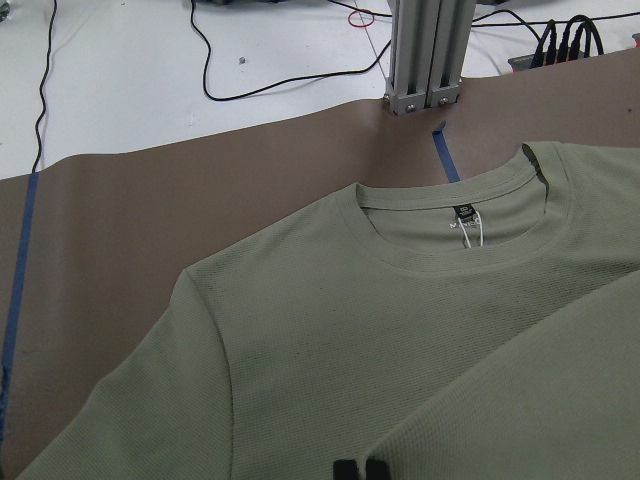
[request] The spot at pixel (52, 154) is how far from the camera? I need it in inches. No need to be exact.
[reply] 25 in
[request] Does the spot at pixel (70, 89) appear closer to the camera than the spot at pixel (590, 347) in this picture? True or false?
[reply] False
[request] Guess how far the spot at pixel (302, 244) is from the lens. I need it in inches. No need to be exact.
[reply] 16 in
[request] Kindly provide the distance between the spot at pixel (590, 347) and the spot at pixel (396, 300). I need it in inches. No need to be exact.
[reply] 6 in
